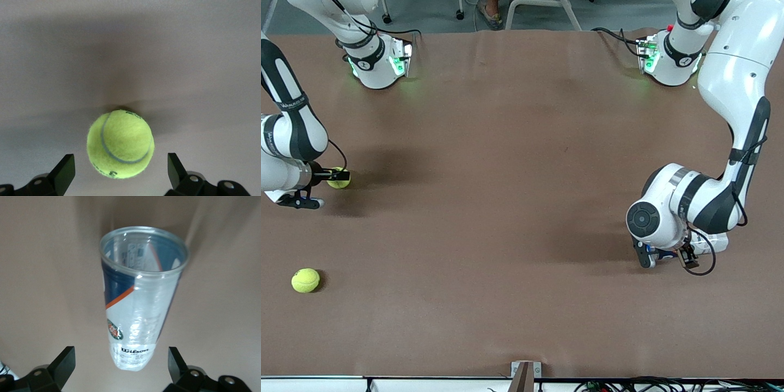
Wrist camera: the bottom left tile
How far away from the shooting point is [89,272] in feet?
0.663

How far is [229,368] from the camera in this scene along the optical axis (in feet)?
1.187

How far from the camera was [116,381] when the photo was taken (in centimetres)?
51.3

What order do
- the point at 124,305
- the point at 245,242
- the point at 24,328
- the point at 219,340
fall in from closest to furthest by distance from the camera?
the point at 124,305 < the point at 245,242 < the point at 219,340 < the point at 24,328

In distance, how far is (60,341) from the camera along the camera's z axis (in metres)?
0.350

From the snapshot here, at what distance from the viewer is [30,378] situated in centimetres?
9.9

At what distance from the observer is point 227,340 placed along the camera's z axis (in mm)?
283

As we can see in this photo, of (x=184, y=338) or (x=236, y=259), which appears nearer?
(x=236, y=259)

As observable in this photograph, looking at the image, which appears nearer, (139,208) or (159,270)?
(139,208)

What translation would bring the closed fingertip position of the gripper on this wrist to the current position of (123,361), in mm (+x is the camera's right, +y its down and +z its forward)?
(-1, 30, 56)

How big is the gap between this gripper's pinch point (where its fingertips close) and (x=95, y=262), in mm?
110

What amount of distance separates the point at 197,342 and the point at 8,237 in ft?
1.073

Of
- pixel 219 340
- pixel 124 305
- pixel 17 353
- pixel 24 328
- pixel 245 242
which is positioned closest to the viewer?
pixel 124 305

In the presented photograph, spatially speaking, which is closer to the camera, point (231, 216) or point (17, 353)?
point (231, 216)

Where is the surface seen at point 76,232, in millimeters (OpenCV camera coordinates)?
(-58, -66, 166)

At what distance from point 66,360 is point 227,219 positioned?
18.8 cm

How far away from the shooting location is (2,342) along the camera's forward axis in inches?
15.16

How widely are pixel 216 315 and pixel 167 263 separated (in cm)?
13.2

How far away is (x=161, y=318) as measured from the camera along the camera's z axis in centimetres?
15.4

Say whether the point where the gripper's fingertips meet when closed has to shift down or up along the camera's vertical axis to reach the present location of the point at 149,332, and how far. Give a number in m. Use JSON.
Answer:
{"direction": "up", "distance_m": 0.023}

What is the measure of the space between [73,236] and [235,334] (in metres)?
0.289

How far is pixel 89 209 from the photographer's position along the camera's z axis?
148 mm

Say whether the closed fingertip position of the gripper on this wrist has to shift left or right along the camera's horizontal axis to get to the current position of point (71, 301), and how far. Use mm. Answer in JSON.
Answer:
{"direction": "left", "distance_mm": 84}

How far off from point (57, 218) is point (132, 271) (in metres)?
0.108

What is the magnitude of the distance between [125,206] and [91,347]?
0.299 m

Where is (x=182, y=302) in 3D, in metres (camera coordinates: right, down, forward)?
(0.072, 0.009, 0.224)

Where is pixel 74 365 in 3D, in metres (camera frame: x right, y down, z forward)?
(-0.055, 0.067, 0.151)
